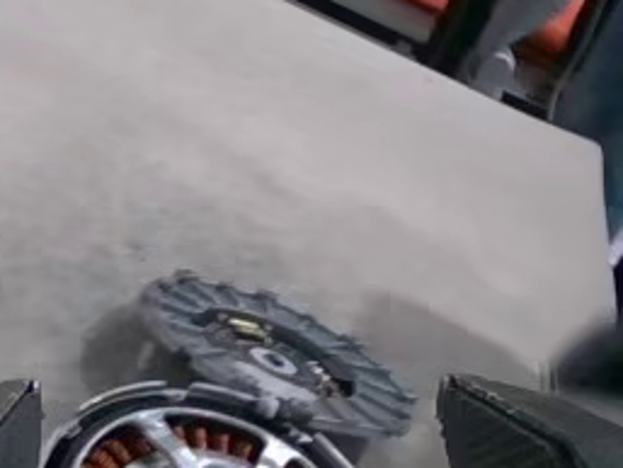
* **straight-line distance point (168,430) to point (580,432) (centimeters):** 13.9
* **Euclidean distance point (386,340) to point (246,229) (centimeters):** 6.9
* **distance from camera to point (493,440) (centimeters):** 9.5
* **estimated depth of point (580,432) (centimeters):** 8.6
